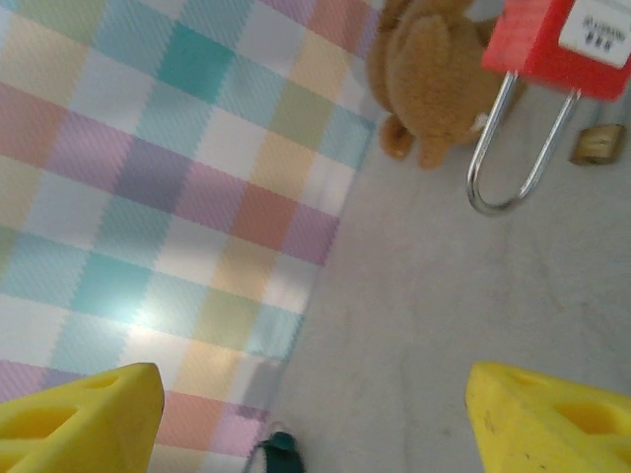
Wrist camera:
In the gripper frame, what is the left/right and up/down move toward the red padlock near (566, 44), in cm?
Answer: Right 6.7 centimetres / up 7.4 centimetres.
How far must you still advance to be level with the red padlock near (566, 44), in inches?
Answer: ~1.8 inches.
